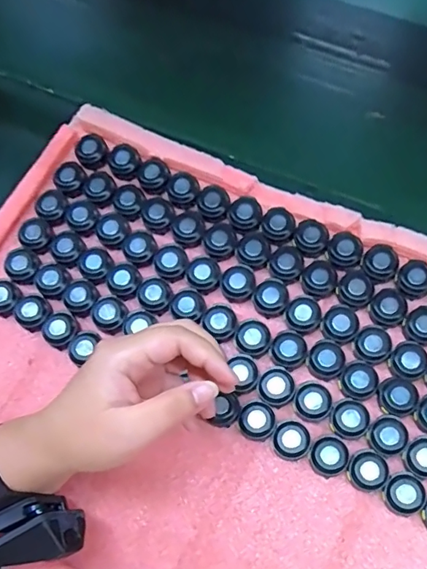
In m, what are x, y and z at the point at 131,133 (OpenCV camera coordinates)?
(-0.073, -0.129, 0.499)

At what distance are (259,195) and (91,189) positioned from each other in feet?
0.491

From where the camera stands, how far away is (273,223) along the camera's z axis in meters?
0.429

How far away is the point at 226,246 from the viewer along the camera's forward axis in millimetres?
425

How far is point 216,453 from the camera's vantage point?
0.353 metres

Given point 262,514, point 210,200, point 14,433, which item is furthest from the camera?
point 210,200

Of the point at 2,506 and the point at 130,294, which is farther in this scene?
the point at 130,294

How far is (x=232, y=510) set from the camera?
1.081 feet

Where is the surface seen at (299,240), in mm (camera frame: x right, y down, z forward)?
(74, -31, 422)

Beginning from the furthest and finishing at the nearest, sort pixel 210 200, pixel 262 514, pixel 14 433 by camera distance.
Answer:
pixel 210 200 > pixel 262 514 > pixel 14 433

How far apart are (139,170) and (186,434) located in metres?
0.243

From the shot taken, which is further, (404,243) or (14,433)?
(404,243)

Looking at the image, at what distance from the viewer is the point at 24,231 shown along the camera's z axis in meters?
0.456

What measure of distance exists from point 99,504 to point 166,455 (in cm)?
6.3

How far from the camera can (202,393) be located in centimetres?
26.7

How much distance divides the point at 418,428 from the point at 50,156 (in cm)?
40.7

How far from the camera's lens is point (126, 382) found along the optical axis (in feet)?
0.875

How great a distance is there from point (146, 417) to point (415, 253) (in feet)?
0.885

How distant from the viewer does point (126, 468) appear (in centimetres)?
35.5

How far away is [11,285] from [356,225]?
0.977 feet

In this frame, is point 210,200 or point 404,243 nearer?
point 404,243

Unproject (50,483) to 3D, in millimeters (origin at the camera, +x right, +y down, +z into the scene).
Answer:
(-104, 128, 293)

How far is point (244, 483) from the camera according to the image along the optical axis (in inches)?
13.34
